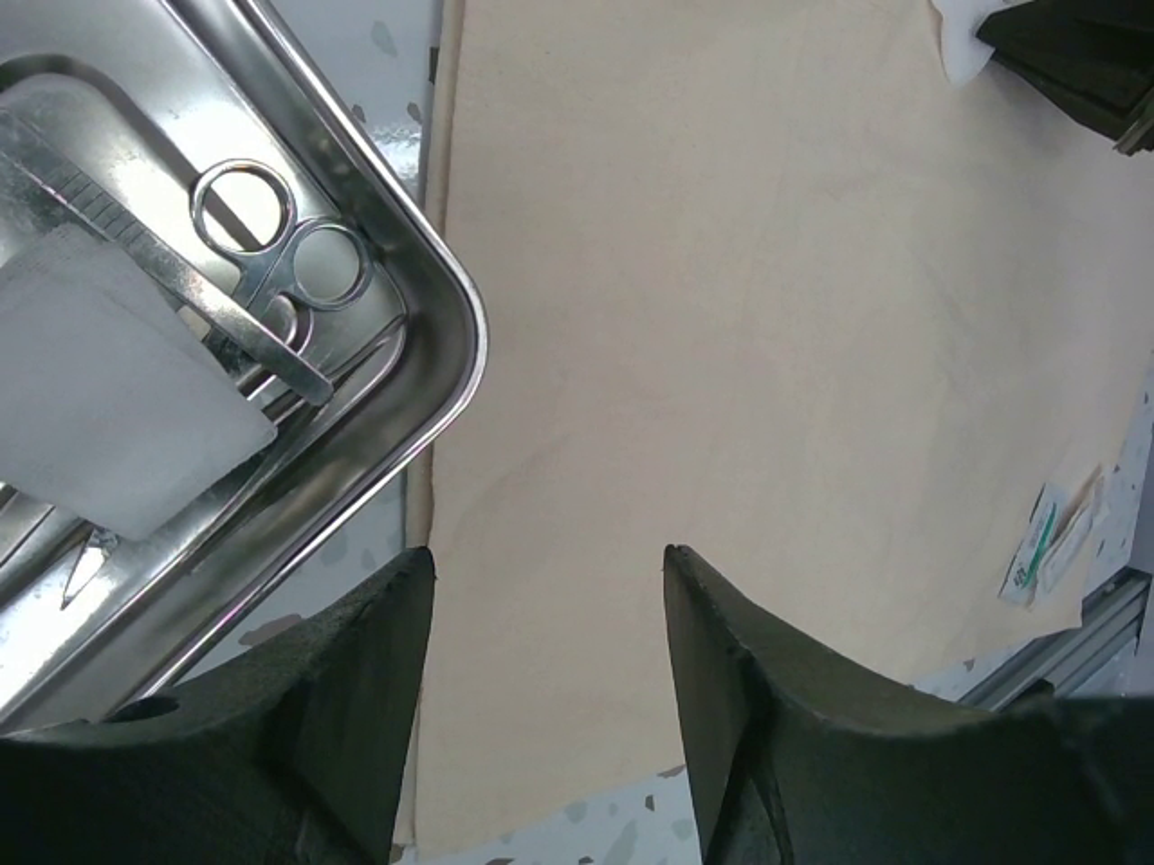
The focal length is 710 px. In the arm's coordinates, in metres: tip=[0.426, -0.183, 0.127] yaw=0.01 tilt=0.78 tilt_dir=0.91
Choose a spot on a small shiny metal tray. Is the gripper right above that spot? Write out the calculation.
Small shiny metal tray: at (150, 91)
Spot straight below the gripper: (391, 440)
Gap right in the picture ~ -0.057 m
Gap up in the picture ~ 0.102 m
Picture right, in the arm's axes = (cos(yaw), sin(yaw)) = (cos(0.01), sin(0.01)) = (1.000, 0.010)
Picture up, in the arm's axes = (-sin(yaw), cos(yaw)) = (-0.010, 1.000)
Move = gap right * picture right + gap up * picture up = -0.057 * (1.000, 0.010) + 0.102 * (-0.010, 1.000) = (-0.058, 0.101) m
Goal = tip + move = (0.426, -0.183) + (-0.058, 0.101) = (0.368, -0.082) m
Length of the move = sqrt((-0.058)**2 + 0.101**2) = 0.116 m
Lined up (within 0.02 m)? 0.116 >= 0.02, so no
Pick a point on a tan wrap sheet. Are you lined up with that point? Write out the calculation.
Tan wrap sheet: at (819, 298)
Spot straight below the gripper: (391, 440)
Gap right in the picture ~ 0.209 m
Gap up in the picture ~ 0.041 m
Picture right, in the arm's axes = (cos(yaw), sin(yaw)) = (cos(0.01), sin(0.01)) = (1.000, 0.010)
Picture up, in the arm's axes = (-sin(yaw), cos(yaw)) = (-0.010, 1.000)
Move = gap right * picture right + gap up * picture up = 0.209 * (1.000, 0.010) + 0.041 * (-0.010, 1.000) = (0.209, 0.043) m
Goal = tip + move = (0.426, -0.183) + (0.209, 0.043) = (0.635, -0.140) m
Length of the move = sqrt(0.209**2 + 0.043**2) = 0.213 m
Lined up (within 0.02 m)? 0.213 >= 0.02, so no
